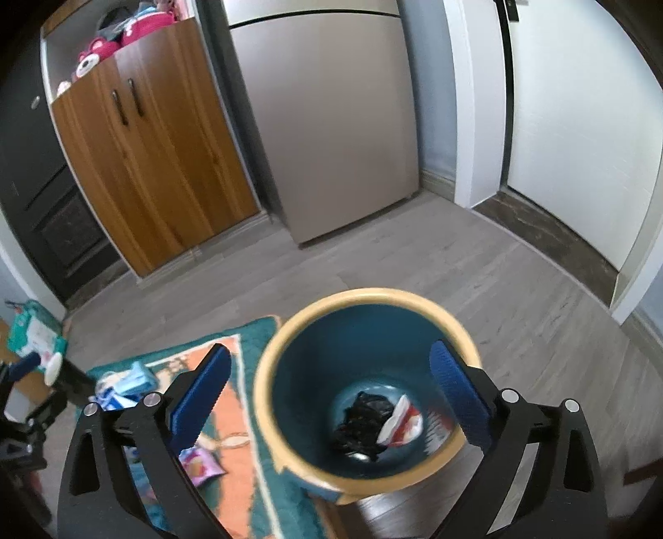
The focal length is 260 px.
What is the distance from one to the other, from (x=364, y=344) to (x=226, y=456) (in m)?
0.270

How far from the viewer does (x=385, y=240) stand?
843 millimetres

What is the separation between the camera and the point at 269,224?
1.032 metres

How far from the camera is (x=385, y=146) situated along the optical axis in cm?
79.4

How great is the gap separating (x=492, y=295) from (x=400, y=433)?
443 mm

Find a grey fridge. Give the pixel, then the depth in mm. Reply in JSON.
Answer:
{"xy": [332, 125], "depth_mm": 666}

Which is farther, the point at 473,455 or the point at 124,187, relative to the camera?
the point at 124,187

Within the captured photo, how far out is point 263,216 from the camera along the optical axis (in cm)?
100.4

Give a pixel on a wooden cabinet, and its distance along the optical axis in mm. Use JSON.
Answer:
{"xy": [153, 166], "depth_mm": 660}

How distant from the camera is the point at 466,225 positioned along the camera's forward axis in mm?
825

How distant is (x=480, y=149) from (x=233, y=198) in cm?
95.2

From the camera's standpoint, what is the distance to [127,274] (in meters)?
1.072

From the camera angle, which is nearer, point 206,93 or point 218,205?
point 206,93

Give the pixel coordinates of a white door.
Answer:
(580,125)

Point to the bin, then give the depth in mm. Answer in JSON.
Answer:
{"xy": [452, 328], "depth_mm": 282}

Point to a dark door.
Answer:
(37,174)

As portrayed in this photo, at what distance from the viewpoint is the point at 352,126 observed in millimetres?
695

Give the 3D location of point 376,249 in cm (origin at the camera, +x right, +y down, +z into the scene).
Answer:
(14.5, -8.1, 82.0)

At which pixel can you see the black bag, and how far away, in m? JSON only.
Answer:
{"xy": [361, 423], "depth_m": 0.405}

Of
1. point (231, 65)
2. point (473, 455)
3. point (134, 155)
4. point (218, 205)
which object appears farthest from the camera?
point (218, 205)

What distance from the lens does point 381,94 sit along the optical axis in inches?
26.39

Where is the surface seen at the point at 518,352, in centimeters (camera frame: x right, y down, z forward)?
(44.5, 18.6, 47.0)

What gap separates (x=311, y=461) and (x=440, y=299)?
533 millimetres
